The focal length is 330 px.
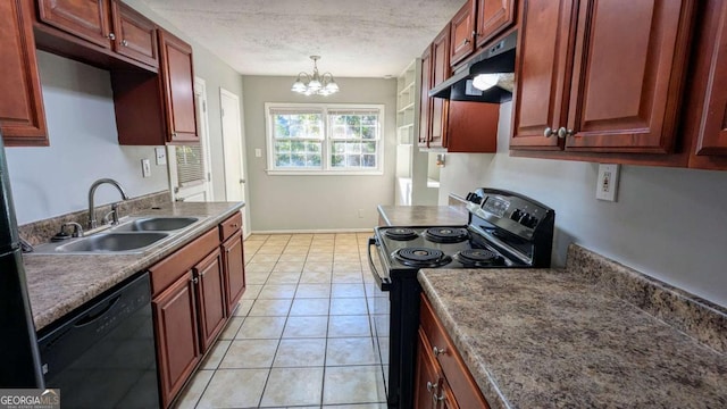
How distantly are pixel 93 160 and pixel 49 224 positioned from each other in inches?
19.5

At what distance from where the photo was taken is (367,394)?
72.9 inches

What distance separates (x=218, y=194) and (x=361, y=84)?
8.49 ft

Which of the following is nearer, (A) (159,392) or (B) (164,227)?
(A) (159,392)

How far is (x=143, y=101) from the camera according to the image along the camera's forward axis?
2170mm

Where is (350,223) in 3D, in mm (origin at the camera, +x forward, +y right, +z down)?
(5316, -208, 298)

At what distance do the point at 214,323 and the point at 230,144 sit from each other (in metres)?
2.78

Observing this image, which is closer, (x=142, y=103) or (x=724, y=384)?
(x=724, y=384)

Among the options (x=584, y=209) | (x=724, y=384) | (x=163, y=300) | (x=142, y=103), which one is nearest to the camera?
(x=724, y=384)

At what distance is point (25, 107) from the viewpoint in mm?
1180

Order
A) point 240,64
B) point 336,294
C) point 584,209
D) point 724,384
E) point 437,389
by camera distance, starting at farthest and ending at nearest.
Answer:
1. point 240,64
2. point 336,294
3. point 584,209
4. point 437,389
5. point 724,384

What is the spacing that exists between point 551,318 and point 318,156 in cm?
452

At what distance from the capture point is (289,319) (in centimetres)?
264

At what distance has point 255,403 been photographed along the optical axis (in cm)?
178

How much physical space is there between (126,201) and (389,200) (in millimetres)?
3666

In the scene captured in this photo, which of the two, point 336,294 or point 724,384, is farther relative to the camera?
point 336,294

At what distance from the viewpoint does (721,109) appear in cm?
55

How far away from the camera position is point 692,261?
0.89 metres

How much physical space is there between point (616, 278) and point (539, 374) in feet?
2.02

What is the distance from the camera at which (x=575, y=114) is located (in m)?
0.92

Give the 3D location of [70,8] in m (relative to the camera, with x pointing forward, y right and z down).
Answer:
(1.41, -1.24, -0.83)

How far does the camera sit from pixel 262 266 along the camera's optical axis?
381 centimetres

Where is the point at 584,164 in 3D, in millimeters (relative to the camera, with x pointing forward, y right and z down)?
(1279, 846, -154)
